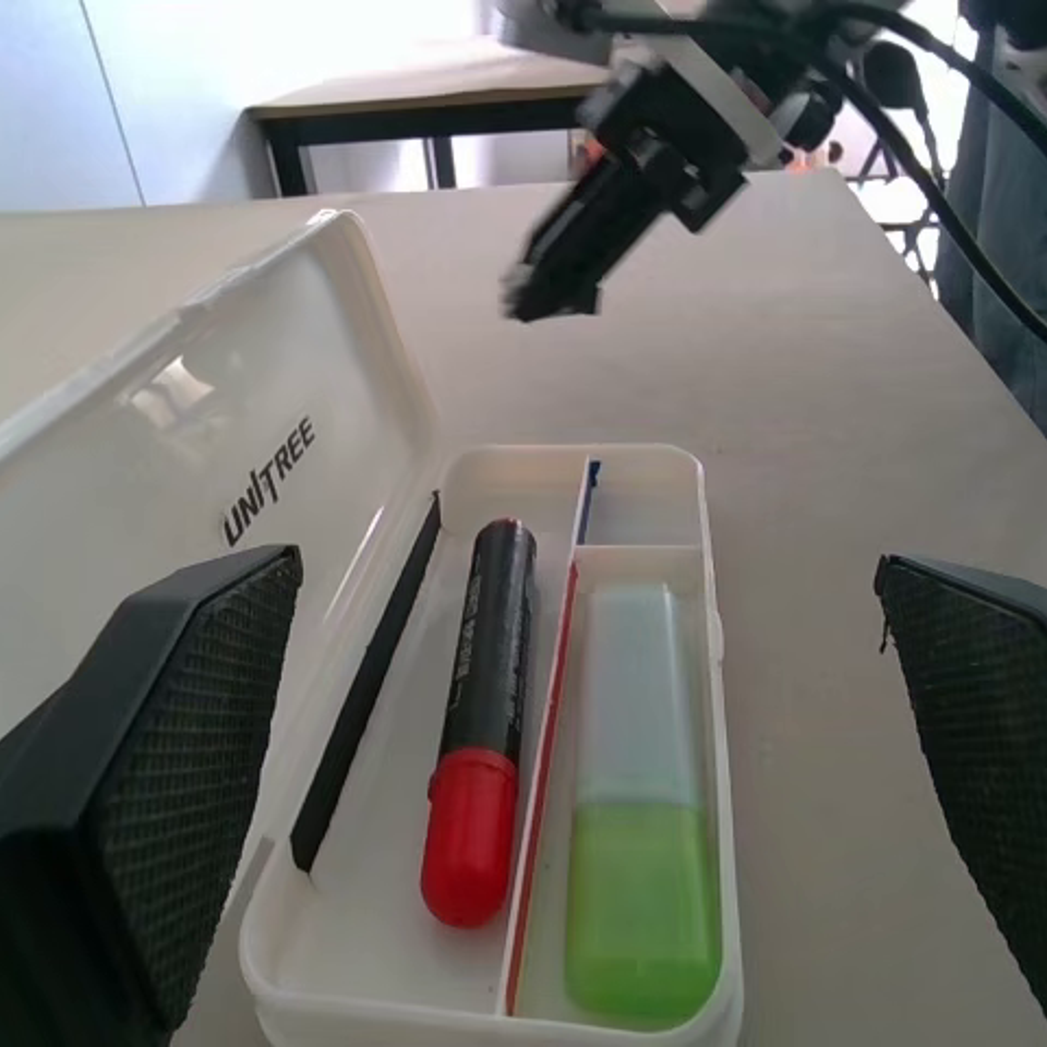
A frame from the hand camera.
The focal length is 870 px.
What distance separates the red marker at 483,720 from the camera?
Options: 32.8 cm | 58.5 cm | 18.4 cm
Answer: 18.4 cm
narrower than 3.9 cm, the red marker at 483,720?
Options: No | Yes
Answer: Yes
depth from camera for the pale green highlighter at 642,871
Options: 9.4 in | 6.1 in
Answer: 6.1 in
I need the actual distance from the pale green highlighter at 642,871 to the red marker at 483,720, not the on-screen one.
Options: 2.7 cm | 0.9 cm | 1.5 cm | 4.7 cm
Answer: 4.7 cm
